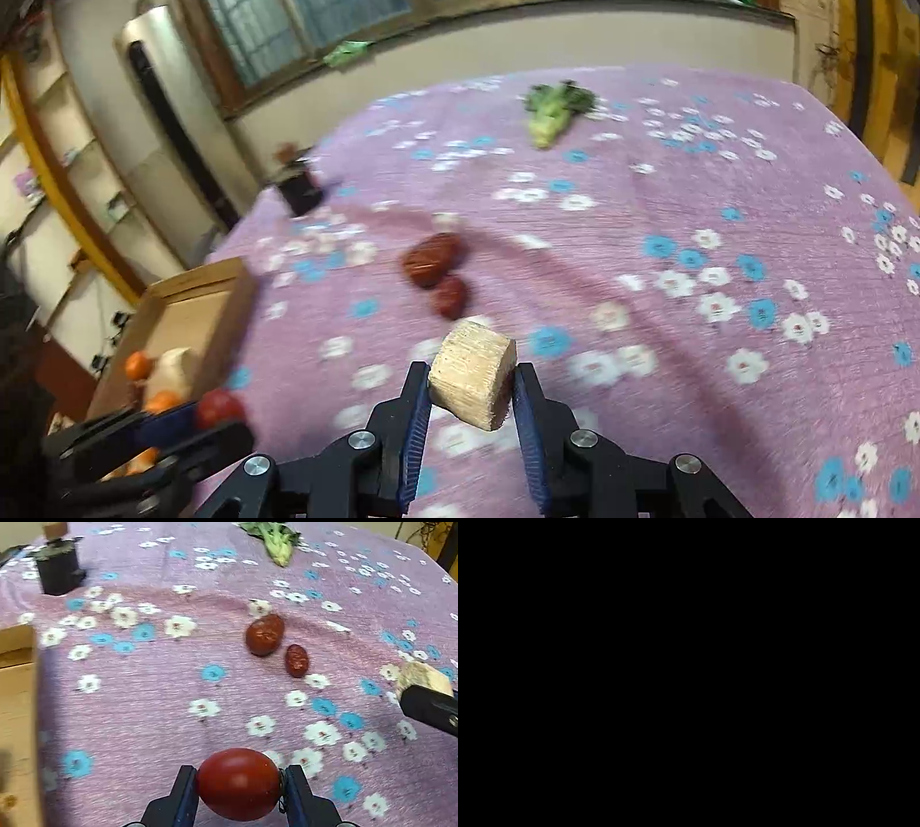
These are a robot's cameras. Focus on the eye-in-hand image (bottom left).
the red tomato at pixel (239, 783) physical width (centimetres) = 3.3
the dark jar at pixel (58, 565) camera distance (centimetres) = 27.8
deeper object, the pale chunk at pixel (422, 677) vs the red tomato at pixel (239, 783) = pale chunk
